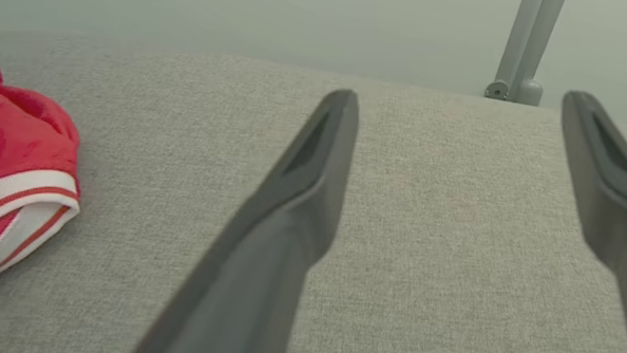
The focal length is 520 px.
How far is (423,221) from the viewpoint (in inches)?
12.67

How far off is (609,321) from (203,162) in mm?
258

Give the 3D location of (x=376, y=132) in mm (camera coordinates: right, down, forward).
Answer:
(46, -32, 391)

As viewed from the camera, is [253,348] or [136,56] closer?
[253,348]

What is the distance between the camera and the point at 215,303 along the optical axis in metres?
0.071

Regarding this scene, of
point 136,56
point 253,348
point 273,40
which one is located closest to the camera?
point 253,348

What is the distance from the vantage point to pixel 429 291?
11.23 inches

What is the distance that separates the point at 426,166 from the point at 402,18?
0.409 metres

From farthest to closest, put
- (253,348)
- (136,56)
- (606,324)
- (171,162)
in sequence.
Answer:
(136,56) → (171,162) → (606,324) → (253,348)

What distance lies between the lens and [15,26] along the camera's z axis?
31.05 inches

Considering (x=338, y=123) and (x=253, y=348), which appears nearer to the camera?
(x=253, y=348)

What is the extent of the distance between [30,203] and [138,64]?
0.198m

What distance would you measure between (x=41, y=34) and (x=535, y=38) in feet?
1.979

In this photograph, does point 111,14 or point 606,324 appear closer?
point 606,324

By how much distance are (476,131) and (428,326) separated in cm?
19.4

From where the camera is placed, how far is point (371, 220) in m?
0.321

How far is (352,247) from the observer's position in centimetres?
30.4

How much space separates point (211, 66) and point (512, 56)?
477 mm

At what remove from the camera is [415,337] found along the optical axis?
26.6 centimetres

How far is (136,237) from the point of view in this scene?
30.1 centimetres

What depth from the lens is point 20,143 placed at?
0.280 metres

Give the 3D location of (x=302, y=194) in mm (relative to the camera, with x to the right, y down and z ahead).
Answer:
(-1, 3, 83)

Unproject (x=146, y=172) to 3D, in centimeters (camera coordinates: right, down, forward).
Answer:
(-9.5, -0.4, 33.8)
